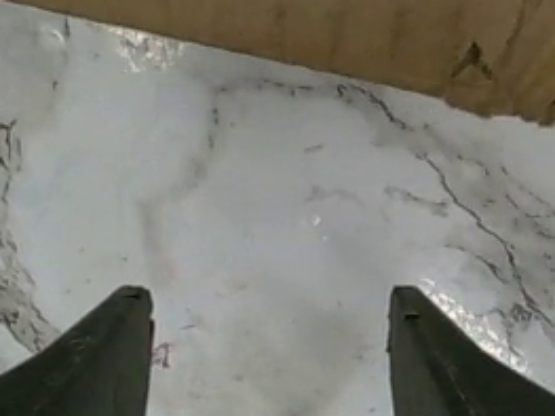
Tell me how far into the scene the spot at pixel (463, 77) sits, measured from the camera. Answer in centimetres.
8.7 centimetres
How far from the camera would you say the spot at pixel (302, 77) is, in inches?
7.7 inches
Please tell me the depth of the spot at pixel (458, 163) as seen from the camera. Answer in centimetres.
19.7 centimetres
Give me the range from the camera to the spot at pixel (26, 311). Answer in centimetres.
22.8 centimetres
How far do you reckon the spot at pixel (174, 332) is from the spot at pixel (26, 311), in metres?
0.041 metres
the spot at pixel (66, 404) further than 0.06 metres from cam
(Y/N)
Y
